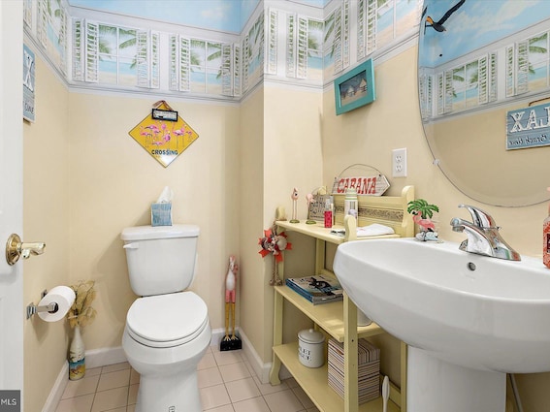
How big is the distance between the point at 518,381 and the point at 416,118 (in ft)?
3.07

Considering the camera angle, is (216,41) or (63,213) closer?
(63,213)

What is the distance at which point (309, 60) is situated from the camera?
69.7 inches

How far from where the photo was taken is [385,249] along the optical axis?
1.05m

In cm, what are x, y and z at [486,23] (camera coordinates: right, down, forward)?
(67, -58, 95)

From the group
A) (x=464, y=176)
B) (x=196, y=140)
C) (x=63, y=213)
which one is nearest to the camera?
(x=464, y=176)

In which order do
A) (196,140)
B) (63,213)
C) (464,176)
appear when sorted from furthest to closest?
(196,140) → (63,213) → (464,176)

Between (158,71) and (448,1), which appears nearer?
(448,1)

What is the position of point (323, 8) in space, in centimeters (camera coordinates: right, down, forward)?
(29, -119, 178)

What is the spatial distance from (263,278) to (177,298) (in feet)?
1.61

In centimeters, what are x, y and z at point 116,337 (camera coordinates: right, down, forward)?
(-102, 85, 186)

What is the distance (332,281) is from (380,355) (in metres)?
0.41

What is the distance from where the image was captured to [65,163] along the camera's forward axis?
5.51ft

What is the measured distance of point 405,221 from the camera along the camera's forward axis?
1.18 meters

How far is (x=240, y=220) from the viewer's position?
6.98 ft

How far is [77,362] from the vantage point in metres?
1.66

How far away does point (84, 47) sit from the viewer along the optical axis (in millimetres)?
1749

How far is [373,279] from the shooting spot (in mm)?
706

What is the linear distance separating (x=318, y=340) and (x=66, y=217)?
160 centimetres

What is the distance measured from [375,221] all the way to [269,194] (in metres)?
0.62

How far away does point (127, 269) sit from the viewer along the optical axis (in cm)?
185

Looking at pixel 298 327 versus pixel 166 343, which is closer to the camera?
pixel 166 343

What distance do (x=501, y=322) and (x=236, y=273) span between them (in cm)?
171
